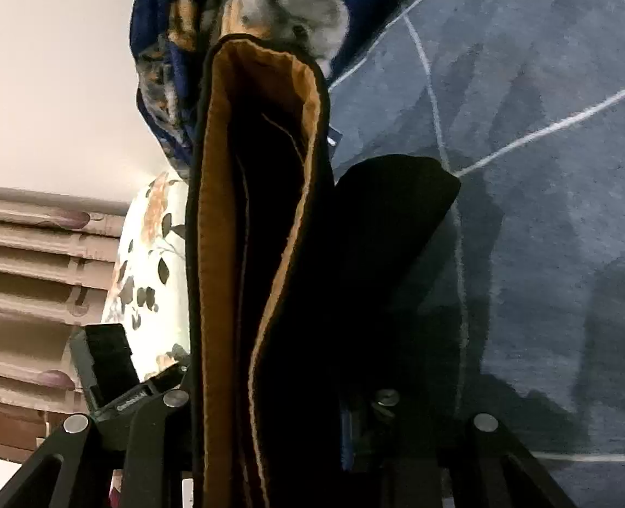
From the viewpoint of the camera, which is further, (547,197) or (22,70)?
(22,70)

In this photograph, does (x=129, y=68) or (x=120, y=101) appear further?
(x=120, y=101)

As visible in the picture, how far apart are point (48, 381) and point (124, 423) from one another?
3.554ft

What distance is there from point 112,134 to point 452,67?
74.4cm

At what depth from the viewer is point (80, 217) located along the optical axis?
0.90 m

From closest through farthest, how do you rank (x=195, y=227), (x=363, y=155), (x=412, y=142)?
(x=195, y=227) → (x=412, y=142) → (x=363, y=155)

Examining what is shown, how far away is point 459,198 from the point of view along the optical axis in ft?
0.48

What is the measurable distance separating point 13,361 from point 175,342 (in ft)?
2.25

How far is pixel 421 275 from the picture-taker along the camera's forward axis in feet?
0.53

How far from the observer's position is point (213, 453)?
0.06m

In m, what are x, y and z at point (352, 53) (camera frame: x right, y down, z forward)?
(0.034, -0.151, 0.223)

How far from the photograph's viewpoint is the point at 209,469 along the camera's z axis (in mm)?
61

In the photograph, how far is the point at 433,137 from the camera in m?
0.16

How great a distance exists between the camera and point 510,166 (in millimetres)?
121

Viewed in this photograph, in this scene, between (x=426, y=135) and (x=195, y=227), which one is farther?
(x=426, y=135)

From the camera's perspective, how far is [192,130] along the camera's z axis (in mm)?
342

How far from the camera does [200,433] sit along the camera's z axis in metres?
0.07

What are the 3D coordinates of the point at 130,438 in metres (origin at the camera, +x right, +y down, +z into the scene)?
(-0.039, 0.042, 0.059)

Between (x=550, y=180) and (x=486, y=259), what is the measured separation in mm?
43

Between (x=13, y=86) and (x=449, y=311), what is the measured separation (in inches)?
31.40

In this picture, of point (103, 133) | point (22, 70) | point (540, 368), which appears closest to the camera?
point (540, 368)

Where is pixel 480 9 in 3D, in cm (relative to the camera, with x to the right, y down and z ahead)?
(9.3, -12.6, 12.6)

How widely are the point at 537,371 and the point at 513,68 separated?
0.13m
